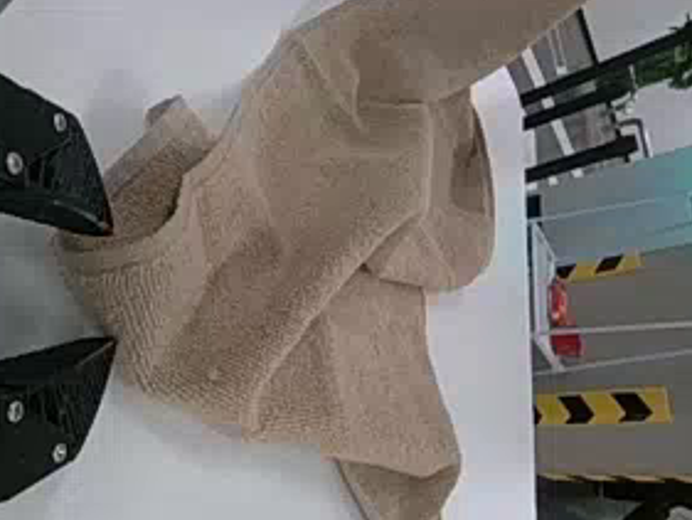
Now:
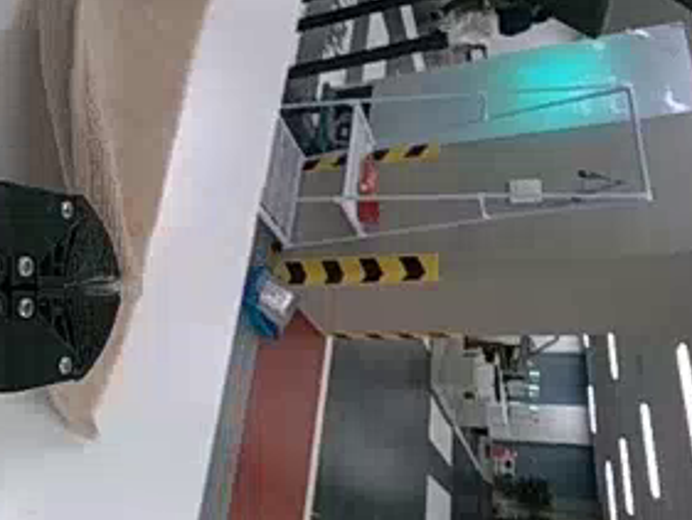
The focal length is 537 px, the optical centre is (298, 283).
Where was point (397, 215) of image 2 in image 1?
[605, 346]
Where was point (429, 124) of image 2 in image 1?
[625, 232]
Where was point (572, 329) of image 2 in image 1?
out of view
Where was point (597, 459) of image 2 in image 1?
out of view
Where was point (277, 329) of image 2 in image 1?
hidden
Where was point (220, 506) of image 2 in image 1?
out of view
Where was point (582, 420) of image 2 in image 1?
out of view
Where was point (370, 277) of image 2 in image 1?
[577, 418]
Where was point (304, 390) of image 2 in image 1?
out of view
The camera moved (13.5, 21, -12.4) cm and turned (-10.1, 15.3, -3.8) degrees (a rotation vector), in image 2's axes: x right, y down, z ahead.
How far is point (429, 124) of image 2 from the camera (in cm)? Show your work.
Same point in image 1: (625, 232)
Lens distortion: small
With the camera's turn undone = (625, 232) rotated by (10.1, -15.3, 3.8) degrees = (463, 161)
Shift in y = 161 - 124 = 37 px
Pixels from centre = 161 - 283 = -122 px
Depth = (focal length · move down - pixels from centre · move ahead) / shift = (537 · 21 - (-122) · (-12.4)) / 37 = (11277 - 1512.8) / 37 = 9764.2 / 37 = 263.9 cm
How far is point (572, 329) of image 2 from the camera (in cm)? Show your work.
Same point in image 1: out of view, so can't triangulate
Depth ≈ 261.9 cm
